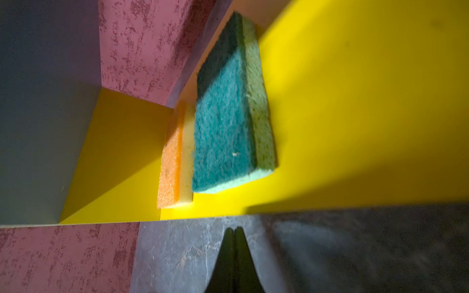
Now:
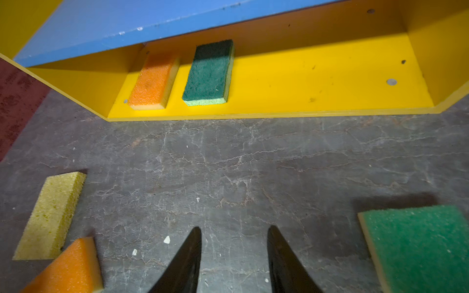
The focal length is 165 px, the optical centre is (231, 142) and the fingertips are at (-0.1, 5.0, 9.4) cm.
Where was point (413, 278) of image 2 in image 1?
out of view
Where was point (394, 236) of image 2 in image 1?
out of view
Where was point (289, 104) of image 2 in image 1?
out of view
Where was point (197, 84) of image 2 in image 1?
[205, 149]
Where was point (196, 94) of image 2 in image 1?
[206, 176]
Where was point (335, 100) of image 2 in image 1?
out of view
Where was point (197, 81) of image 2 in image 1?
[204, 143]
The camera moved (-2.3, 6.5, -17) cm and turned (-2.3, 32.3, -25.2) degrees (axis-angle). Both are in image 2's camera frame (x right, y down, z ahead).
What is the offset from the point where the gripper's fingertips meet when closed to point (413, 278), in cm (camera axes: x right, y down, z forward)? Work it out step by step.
In image 1: out of view, so can't triangulate
Depth by eye: about 12.6 cm
Right of the camera: about 14.1 cm
Down from the camera: about 9.8 cm
From the fingertips = (right, down, depth) - fingertips = (14.1, 9.8, 12.6) - (-0.1, 5.0, 9.4) = (14.2, 4.8, 3.2) cm
Would closing now pinch that exact spot? no
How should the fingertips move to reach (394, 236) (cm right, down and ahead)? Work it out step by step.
In image 1: out of view, so can't triangulate
Depth by eye: about 13.8 cm
Right of the camera: about 13.8 cm
Down from the camera: about 7.4 cm
From the fingertips = (right, down, depth) - fingertips = (13.8, 7.4, 13.8) - (-0.1, 5.0, 9.4) = (13.9, 2.4, 4.4) cm
Would closing now pinch that exact spot? no
